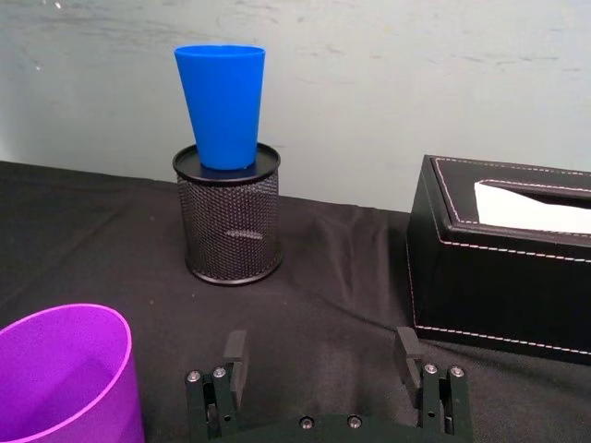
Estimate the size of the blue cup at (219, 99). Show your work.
Physical size ≈ 9.5 cm
Opposite edges: (219, 45), (219, 169)
Size in pixels = 169 − 45 = 124 px
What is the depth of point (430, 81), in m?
0.62
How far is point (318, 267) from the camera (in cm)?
32.9
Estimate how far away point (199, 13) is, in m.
0.63
